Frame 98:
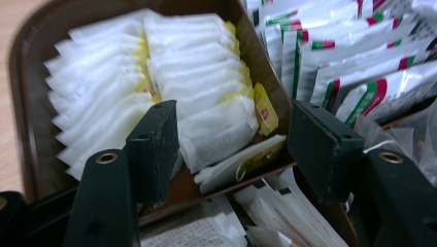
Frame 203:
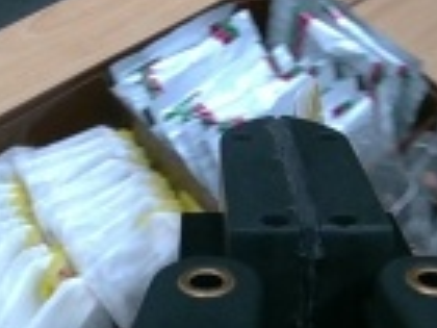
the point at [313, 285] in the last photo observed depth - 8.8 cm.
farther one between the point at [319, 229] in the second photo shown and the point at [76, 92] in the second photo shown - The point at [76, 92] in the second photo shown.
